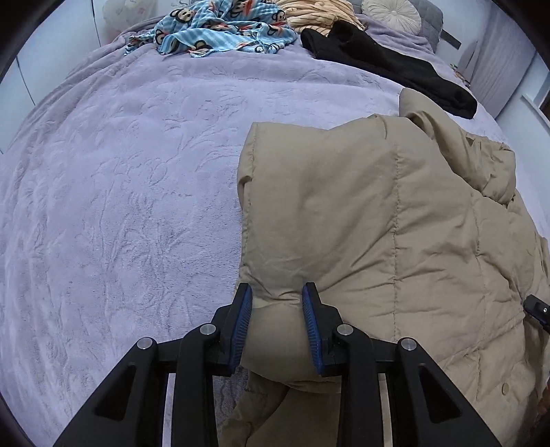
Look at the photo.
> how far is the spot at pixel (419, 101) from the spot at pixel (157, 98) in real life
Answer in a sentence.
The real-world distance between the spot at pixel (157, 98) and the spot at pixel (419, 101) is approximately 33.2 centimetres.
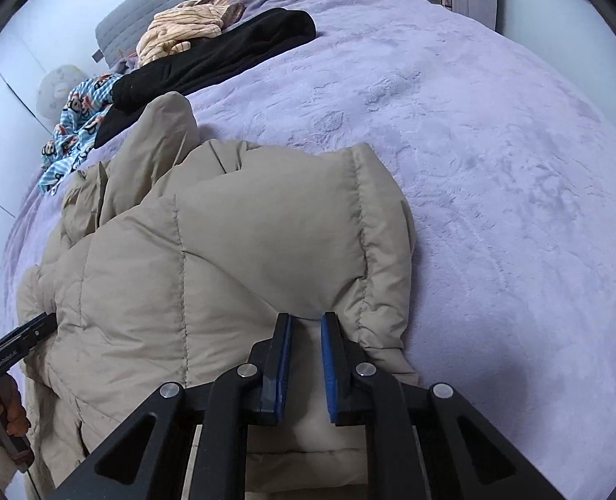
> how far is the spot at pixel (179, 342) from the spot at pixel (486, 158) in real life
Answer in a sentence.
The real-world distance between the spot at pixel (486, 158) and the spot at pixel (179, 342) is approximately 21.5 centimetres.
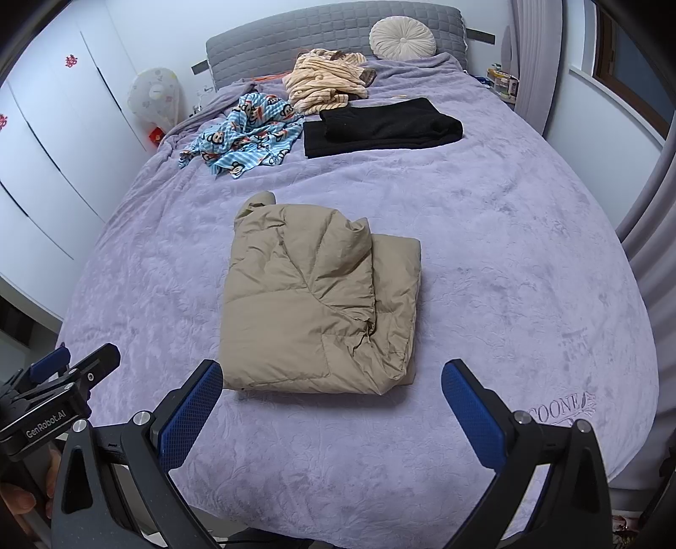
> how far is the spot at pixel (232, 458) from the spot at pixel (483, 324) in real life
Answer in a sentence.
The real-world distance between the spot at pixel (483, 324) and the spot at pixel (232, 458) is approximately 42.0 centimetres.
